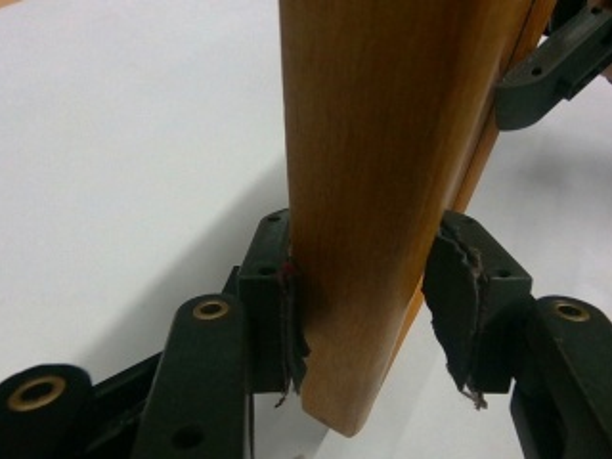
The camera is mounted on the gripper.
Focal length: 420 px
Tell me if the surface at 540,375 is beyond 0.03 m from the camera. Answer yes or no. Yes.
